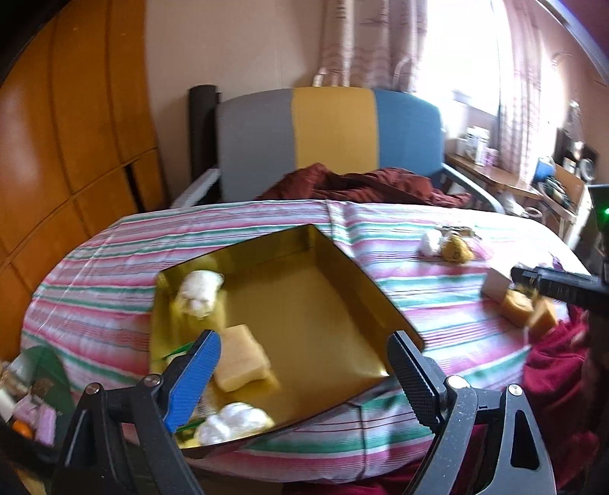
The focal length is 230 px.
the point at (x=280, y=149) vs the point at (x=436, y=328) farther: The point at (x=280, y=149)
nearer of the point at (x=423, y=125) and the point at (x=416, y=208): The point at (x=416, y=208)
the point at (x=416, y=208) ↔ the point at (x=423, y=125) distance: 69.9 cm
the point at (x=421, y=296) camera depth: 32.4 cm
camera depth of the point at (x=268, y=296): 34.4 cm
